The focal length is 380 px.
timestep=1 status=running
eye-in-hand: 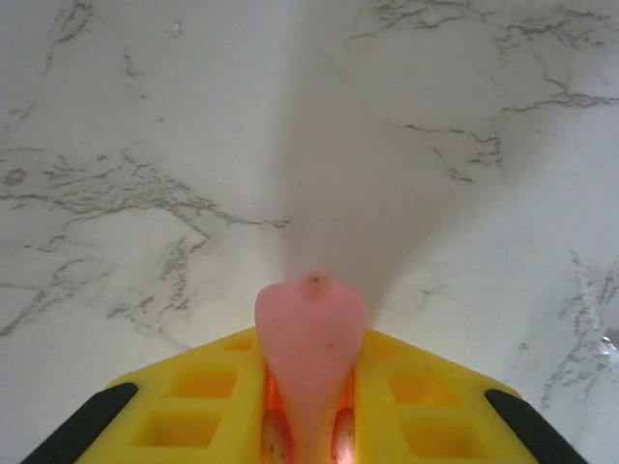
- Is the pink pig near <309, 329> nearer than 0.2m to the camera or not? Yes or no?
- Yes.
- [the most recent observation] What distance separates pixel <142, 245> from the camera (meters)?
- 0.099m.
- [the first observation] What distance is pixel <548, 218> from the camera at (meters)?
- 0.104m.
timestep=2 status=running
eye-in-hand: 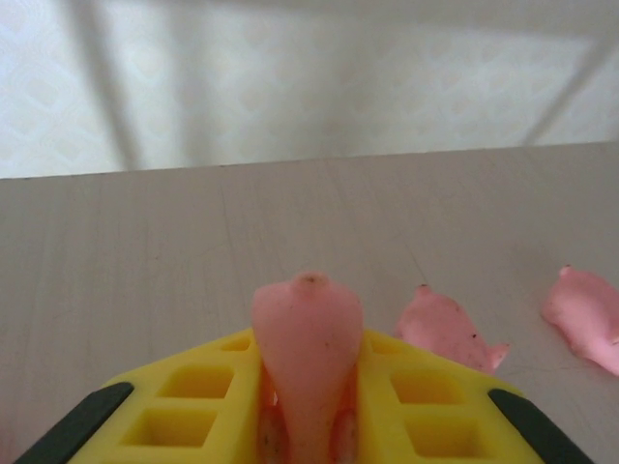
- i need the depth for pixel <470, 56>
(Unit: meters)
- 0.406m.
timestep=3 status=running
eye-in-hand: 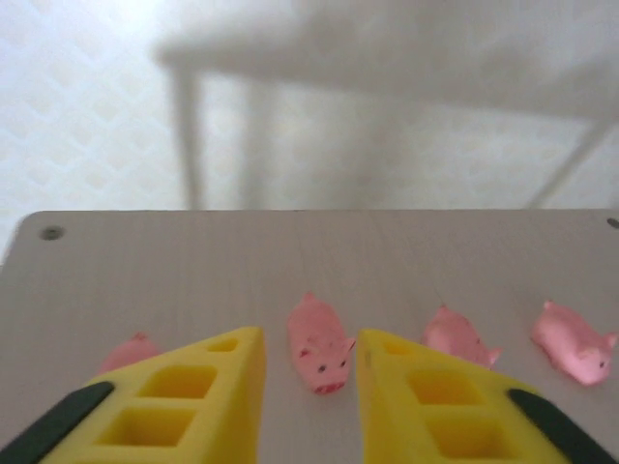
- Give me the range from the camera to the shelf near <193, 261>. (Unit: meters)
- 0.237m.
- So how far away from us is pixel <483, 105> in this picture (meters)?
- 0.459m.
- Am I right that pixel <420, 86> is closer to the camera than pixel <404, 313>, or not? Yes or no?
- No.
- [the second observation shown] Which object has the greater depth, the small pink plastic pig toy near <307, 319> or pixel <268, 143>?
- Pixel <268, 143>.
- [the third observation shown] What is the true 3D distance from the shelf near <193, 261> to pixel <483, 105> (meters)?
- 0.400m.
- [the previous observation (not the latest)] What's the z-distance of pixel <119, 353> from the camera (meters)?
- 0.140m.
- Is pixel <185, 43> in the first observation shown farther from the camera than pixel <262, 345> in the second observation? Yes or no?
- Yes.
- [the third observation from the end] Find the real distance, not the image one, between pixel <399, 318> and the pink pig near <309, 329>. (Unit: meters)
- 0.036m.
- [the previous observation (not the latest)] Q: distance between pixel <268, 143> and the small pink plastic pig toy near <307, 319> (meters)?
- 0.399m.
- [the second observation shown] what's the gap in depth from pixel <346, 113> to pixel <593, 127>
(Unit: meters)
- 0.107m.
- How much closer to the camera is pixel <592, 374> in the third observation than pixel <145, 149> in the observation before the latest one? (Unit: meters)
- 0.205m.
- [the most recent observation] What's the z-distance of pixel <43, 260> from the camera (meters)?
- 0.218m.
